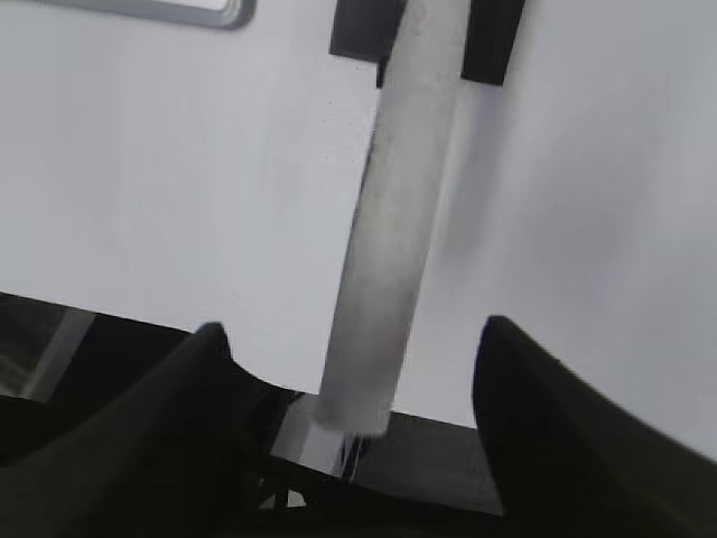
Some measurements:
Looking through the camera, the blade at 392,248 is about 12.3 centimetres away.
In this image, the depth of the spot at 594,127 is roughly 24.7 centimetres.
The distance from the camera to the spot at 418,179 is 12.0 centimetres.
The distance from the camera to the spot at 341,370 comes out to 13.1 centimetres.
